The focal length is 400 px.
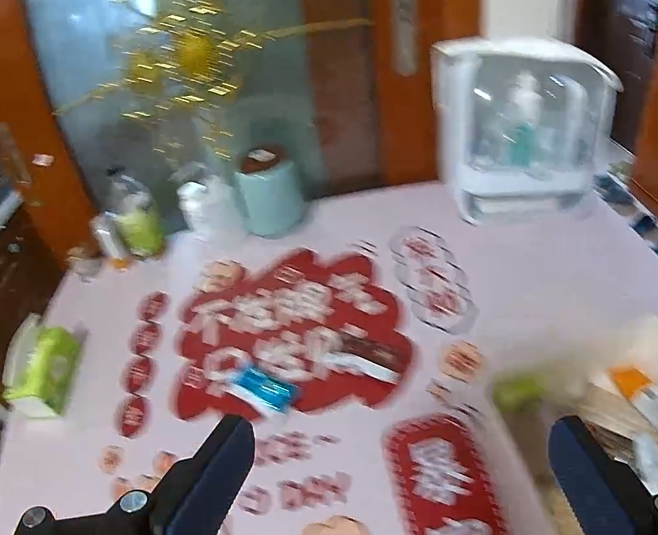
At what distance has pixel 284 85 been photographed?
662 millimetres

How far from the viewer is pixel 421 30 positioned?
0.581 m

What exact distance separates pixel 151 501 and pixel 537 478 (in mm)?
340

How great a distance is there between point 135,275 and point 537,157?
2.405ft

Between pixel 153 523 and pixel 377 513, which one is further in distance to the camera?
pixel 377 513

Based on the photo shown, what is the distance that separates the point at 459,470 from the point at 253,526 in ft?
0.725

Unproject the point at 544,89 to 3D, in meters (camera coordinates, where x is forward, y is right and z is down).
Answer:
(0.507, 0.315, -0.286)

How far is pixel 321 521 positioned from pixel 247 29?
2.314 ft

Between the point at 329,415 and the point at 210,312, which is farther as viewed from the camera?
the point at 210,312

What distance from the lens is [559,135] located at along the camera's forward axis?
1.707 ft

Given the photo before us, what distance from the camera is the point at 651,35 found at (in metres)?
1.673

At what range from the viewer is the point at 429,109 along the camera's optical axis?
677mm

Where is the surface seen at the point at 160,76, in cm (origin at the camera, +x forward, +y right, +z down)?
(60.4, -30.8, -33.9)

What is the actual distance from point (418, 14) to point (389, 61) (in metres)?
0.100

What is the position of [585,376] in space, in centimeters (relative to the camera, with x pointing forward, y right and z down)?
(36.9, 28.7, 11.9)

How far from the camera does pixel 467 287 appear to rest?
0.534 meters

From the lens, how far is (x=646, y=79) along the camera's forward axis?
6.156ft

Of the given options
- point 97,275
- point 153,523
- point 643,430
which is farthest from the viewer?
point 97,275

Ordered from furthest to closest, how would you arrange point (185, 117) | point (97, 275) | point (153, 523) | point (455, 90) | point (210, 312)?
point (97, 275) → point (185, 117) → point (210, 312) → point (455, 90) → point (153, 523)

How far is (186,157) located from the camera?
0.722 m

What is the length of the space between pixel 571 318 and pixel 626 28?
2.921m

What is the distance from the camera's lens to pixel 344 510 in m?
0.339
